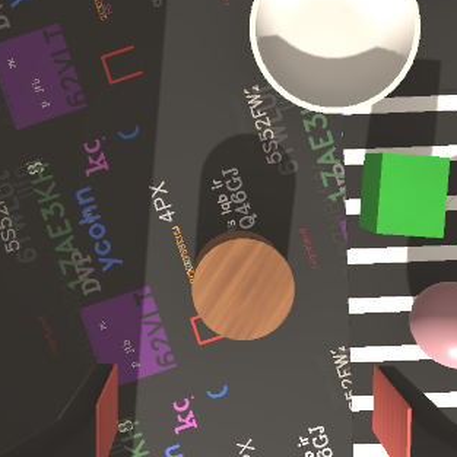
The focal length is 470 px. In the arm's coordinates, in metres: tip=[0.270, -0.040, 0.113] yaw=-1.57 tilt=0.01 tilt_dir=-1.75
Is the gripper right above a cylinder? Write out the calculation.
Cylinder: at (241, 285)
Where the gripper would land: (227, 297)
Offset right in the picture ≈ 0.007 m
Offset up in the picture ≈ 0.006 m
Picture right, in the arm's axes = (cos(yaw), sin(yaw)) = (cos(-1.57), sin(-1.57)) = (0.001, -1.000)
Picture up, in the arm's axes = (-sin(yaw), cos(yaw)) = (1.000, 0.001)
Move = offset right × picture right + offset up × picture up = 0.007 × (0.001, -1.000) + 0.006 × (1.000, 0.001) = (0.006, -0.007) m
New position = tip + move = (0.270, -0.040) + (0.006, -0.007) = (0.276, -0.047) m
Length of the move = √(0.006² + (-0.007)²) = 0.009 m
Lined up (within 0.02 m)? 0.009 < 0.02, so yes
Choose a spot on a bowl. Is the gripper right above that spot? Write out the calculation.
Bowl: at (335, 27)
Where the gripper would land: (227, 297)
Offset right in the picture ≈ 0.058 m
Offset up in the picture ≈ 0.142 m
Picture right, in the arm's axes = (cos(yaw), sin(yaw)) = (cos(-1.57), sin(-1.57)) = (0.001, -1.000)
Picture up, in the arm's axes = (-sin(yaw), cos(yaw)) = (1.000, 0.001)
Move = offset right × picture right + offset up × picture up = 0.058 × (0.001, -1.000) + 0.142 × (1.000, 0.001) = (0.142, -0.058) m
New position = tip + move = (0.270, -0.040) + (0.142, -0.058) = (0.412, -0.098) m
Length of the move = √(0.142² + (-0.058)²) = 0.153 m
Lined up (within 0.02 m)? 0.153 ≥ 0.02, so no
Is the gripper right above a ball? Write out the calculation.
Ball: at (456, 324)
Where the gripper would land: (227, 297)
Offset right in the picture ≈ 0.109 m
Offset up in the picture ≈ -0.008 m
Picture right, in the arm's axes = (cos(yaw), sin(yaw)) = (cos(-1.57), sin(-1.57)) = (0.001, -1.000)
Picture up, in the arm's axes = (-sin(yaw), cos(yaw)) = (1.000, 0.001)
Move = offset right × picture right + offset up × picture up = 0.109 × (0.001, -1.000) + (-0.008) × (1.000, 0.001) = (-0.008, -0.109) m
New position = tip + move = (0.270, -0.040) + (-0.008, -0.109) = (0.262, -0.149) m
Length of the move = √((-0.008)² + (-0.109)²) = 0.109 m
Lined up (within 0.02 m)? 0.109 ≥ 0.02, so no
